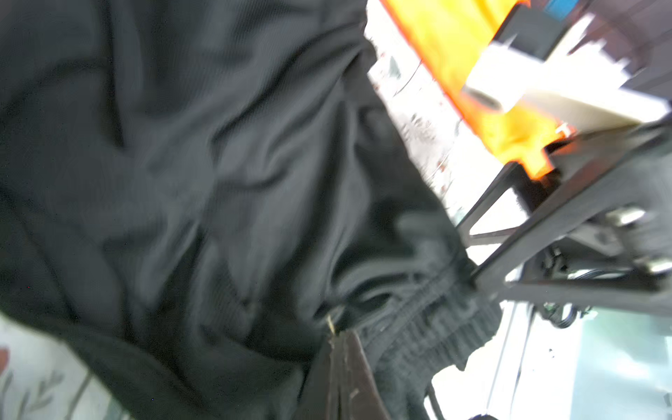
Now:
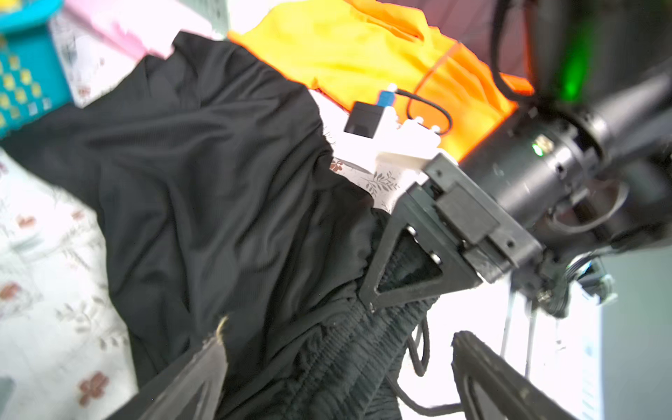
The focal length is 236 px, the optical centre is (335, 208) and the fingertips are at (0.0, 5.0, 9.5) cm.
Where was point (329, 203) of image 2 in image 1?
[358, 129]
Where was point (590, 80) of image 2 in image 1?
out of view
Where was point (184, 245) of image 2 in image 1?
[124, 103]
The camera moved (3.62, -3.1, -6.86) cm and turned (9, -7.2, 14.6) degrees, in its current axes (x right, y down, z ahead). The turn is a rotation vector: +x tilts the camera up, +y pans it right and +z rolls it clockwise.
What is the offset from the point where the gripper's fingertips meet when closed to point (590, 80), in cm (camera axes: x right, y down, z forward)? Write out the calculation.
Match in image 1: out of view, so can't triangulate
Estimated depth ≈ 10.6 cm
Right of the camera ≈ 11.5 cm
Down from the camera ≈ -5.4 cm
Offset = (right, down, depth) - fingertips = (11.5, -5.4, 10.6) - (0.0, 5.0, 9.5) = (11.5, -10.4, 1.1) cm
Between the fingers? no
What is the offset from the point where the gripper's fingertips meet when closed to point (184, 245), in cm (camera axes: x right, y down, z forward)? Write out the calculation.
Match in image 1: (124, 103)
Lens distortion: small, but non-square pixels can throw off triangulation
Estimated depth ≈ 18.8 cm
Right of the camera ≈ -12.1 cm
Down from the camera ≈ 2.8 cm
Offset = (right, down, depth) - fingertips = (-12.1, 2.8, 18.8) - (0.0, 5.0, 9.5) = (-12.1, -2.2, 9.3) cm
Between the fingers? no
